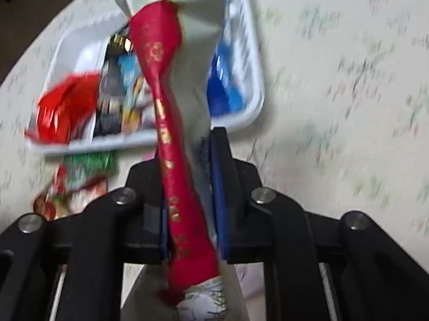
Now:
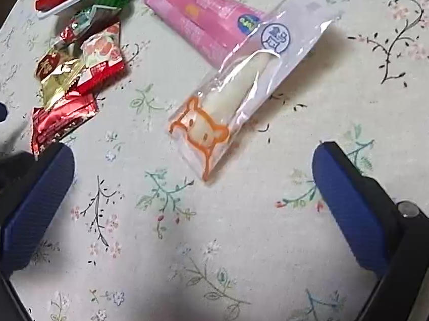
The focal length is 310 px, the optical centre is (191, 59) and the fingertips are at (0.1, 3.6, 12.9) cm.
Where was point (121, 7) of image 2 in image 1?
[107, 168]
